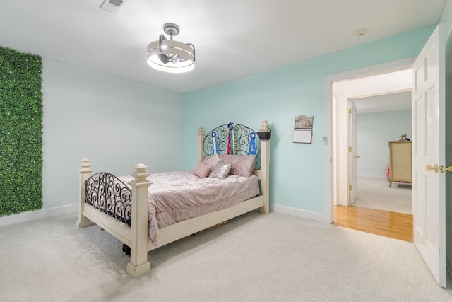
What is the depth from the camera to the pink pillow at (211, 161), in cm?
391.6
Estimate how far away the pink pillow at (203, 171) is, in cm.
362.9
